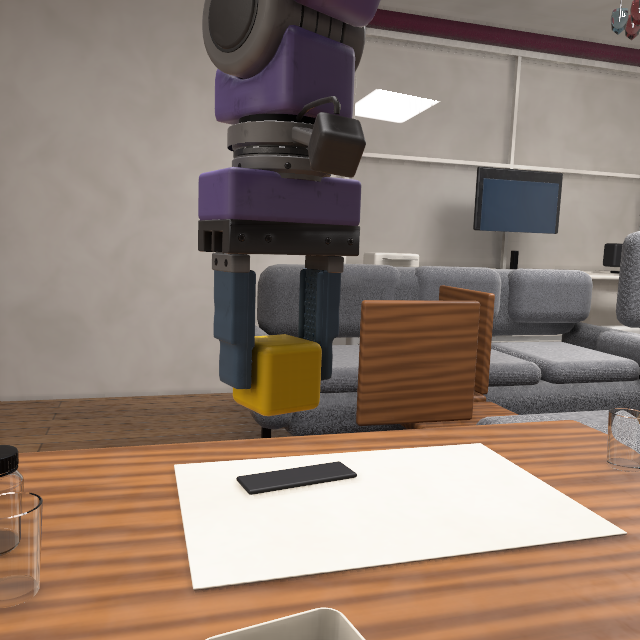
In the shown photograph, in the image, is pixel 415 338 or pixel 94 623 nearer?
pixel 94 623

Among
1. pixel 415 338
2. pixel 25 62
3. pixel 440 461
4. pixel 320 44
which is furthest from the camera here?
pixel 25 62

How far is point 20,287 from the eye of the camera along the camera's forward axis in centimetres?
388.3

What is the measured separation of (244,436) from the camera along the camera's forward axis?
3416 millimetres

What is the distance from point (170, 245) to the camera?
4.113m

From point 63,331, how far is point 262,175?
3.998 m

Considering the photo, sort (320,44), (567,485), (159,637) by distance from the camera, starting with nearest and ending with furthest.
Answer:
(320,44) < (159,637) < (567,485)

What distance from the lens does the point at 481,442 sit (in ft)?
3.775

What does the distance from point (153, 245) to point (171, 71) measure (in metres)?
1.142

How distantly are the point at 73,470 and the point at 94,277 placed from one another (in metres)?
3.291

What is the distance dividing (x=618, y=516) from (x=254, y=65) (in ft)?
2.622

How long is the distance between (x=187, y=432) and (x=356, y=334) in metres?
1.116

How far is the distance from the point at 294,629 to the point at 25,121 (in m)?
4.007

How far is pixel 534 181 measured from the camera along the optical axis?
14.172ft

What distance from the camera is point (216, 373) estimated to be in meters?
4.321

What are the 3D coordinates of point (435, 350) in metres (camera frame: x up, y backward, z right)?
(-0.110, -2.188, 0.418)

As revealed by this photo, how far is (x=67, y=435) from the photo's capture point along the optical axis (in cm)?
332.7

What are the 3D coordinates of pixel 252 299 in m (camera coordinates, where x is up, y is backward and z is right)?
(0.013, -0.375, -0.042)

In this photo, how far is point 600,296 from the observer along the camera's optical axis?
17.003ft

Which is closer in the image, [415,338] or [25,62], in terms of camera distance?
[415,338]

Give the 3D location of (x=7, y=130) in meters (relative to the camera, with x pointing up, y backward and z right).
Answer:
(1.172, -3.743, -1.932)

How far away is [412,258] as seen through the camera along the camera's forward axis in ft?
13.317

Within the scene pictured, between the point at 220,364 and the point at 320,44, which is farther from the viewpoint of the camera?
the point at 220,364
